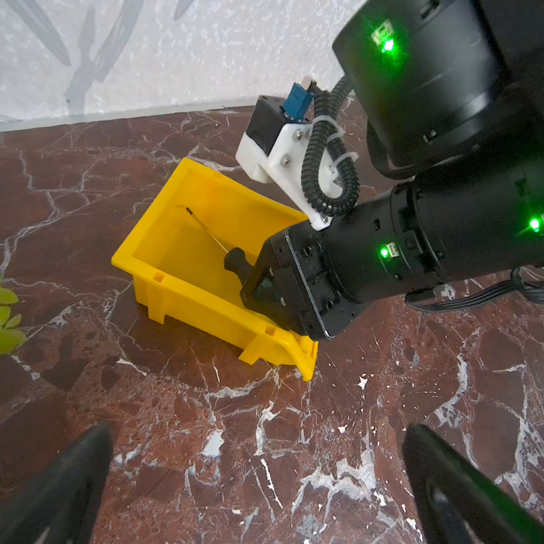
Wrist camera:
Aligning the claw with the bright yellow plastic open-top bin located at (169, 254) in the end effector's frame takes 3.5 inches to the left and 1.6 inches down.
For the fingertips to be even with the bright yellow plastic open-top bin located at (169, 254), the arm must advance 8.8 inches.
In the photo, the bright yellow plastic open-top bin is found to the left of the gripper.
